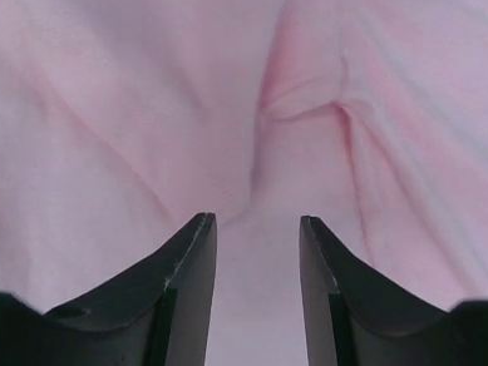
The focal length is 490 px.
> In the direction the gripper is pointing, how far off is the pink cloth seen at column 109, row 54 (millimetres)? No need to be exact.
76
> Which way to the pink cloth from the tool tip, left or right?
left
